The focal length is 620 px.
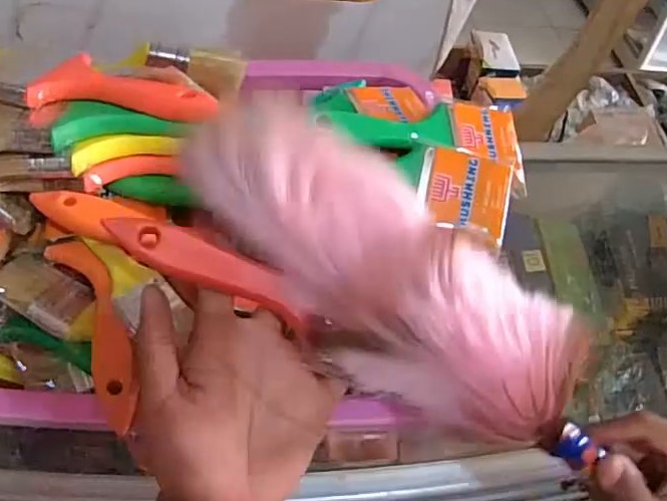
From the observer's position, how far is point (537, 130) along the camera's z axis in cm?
75.8

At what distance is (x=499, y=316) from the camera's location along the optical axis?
0.295 m

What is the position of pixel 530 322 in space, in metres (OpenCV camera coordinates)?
(0.101, 0.037, 0.302)

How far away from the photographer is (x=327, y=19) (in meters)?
0.597

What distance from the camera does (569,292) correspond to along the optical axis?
2.513 ft

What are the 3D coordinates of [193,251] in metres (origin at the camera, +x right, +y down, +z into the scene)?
(-0.069, 0.001, 0.300)

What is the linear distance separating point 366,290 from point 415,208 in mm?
47

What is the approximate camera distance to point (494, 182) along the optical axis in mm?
426

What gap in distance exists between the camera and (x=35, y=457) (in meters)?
0.454

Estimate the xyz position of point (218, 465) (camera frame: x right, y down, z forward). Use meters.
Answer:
(-0.054, 0.104, 0.283)

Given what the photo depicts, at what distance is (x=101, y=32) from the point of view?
584 millimetres

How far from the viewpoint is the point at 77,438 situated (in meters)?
0.468

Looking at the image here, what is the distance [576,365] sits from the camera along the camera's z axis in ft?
1.067
